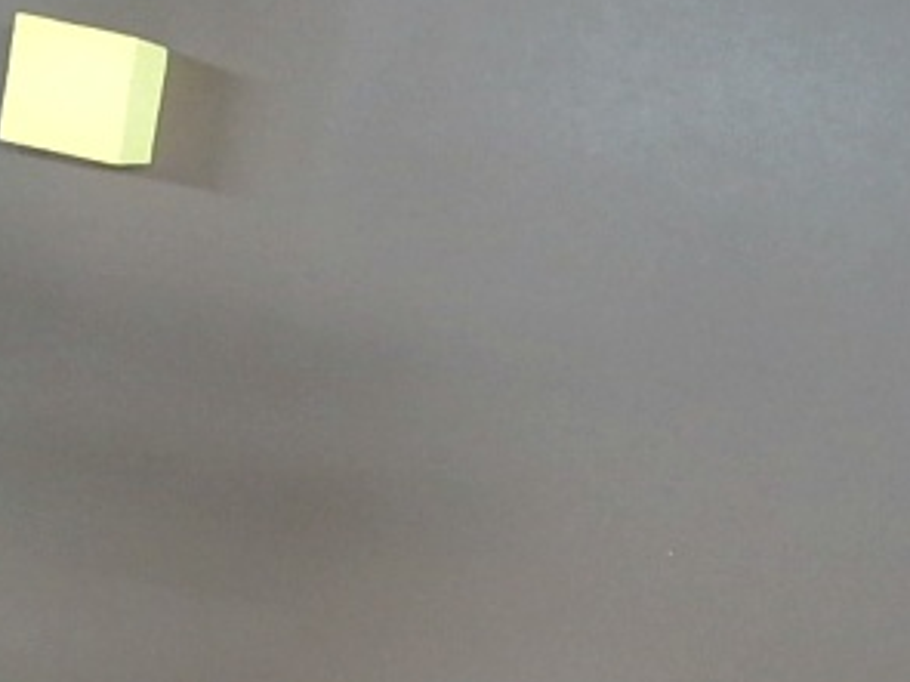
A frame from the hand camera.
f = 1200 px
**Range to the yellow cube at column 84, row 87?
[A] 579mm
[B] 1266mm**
[A]

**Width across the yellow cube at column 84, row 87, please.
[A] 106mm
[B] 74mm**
[B]

